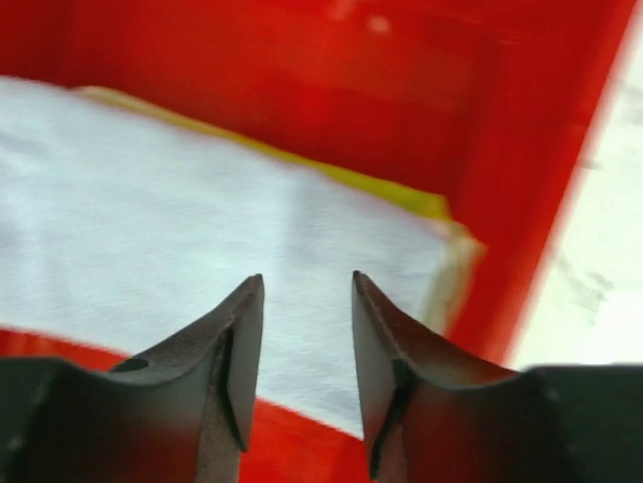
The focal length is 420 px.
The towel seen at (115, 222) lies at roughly 21cm from the camera.
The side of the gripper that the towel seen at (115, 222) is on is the left.
